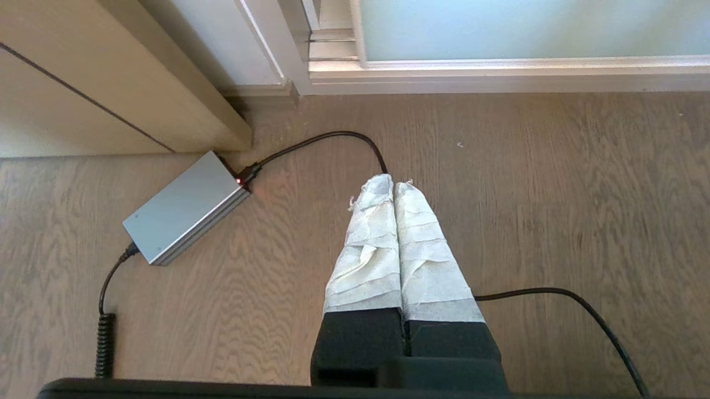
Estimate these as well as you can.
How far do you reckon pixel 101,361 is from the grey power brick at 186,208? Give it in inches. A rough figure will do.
13 inches
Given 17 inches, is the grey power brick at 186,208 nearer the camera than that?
No
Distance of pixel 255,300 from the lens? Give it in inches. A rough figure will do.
27 inches
